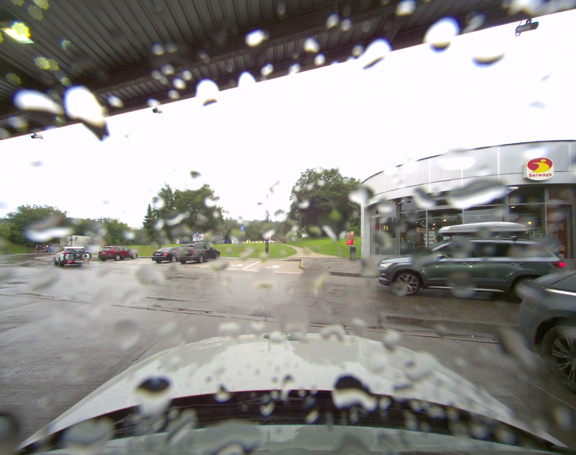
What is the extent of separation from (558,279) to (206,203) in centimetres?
5270

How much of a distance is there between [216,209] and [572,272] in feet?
184

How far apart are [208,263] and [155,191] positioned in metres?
44.8

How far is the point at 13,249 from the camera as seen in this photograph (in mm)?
47416

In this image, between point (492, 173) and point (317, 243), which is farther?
point (317, 243)

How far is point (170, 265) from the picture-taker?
1874 cm

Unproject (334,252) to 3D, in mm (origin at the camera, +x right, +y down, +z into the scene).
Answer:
(4755, 2603, 25818)

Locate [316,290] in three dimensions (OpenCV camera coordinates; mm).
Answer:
(872, 1938, 7693)

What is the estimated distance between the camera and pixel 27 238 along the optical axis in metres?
51.7

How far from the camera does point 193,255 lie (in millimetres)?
19488

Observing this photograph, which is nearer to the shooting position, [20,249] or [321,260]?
[321,260]

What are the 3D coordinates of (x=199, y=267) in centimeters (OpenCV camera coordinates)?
(-622, 274, 1696)

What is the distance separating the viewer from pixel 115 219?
251 feet

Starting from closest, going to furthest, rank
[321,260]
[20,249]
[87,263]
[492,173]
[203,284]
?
[203,284], [492,173], [321,260], [87,263], [20,249]

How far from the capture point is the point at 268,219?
23465 mm

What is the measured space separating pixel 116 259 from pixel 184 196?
25887mm

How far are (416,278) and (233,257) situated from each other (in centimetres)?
2026

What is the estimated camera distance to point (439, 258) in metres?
6.77

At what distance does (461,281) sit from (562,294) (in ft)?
14.3

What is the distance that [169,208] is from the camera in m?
54.7

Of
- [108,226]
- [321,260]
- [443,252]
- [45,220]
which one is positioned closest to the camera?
[443,252]

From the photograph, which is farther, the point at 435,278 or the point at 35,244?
the point at 35,244

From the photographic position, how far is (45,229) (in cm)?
5397
